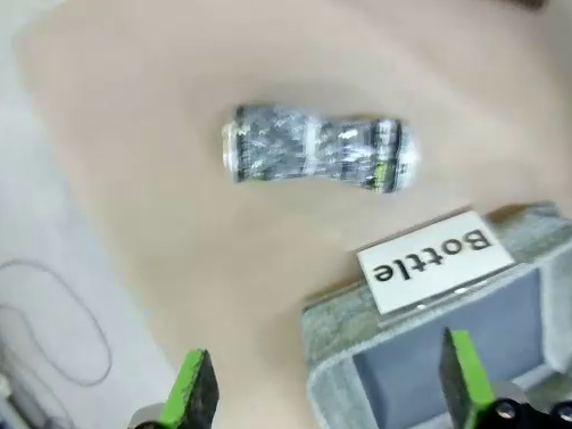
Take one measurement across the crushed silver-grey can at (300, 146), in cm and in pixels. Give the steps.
True size ≈ 13.3 cm
Edges: (224, 140), (417, 156)
Apparent size = √((417 − 224)² + (156 − 140)²) = 194 px
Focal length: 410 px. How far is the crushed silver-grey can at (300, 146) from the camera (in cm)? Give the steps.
Distance from the camera = focal length × true size ÷ apparent size = 410 × 13.3 ÷ 194 = 28.1 cm
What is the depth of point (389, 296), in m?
0.289
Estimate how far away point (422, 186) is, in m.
0.325
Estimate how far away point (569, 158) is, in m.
0.306
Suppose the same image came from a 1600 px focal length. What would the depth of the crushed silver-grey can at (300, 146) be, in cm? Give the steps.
Distance from the camera = focal length × true size ÷ apparent size = 1600 × 13.3 ÷ 194 = 109.7 cm
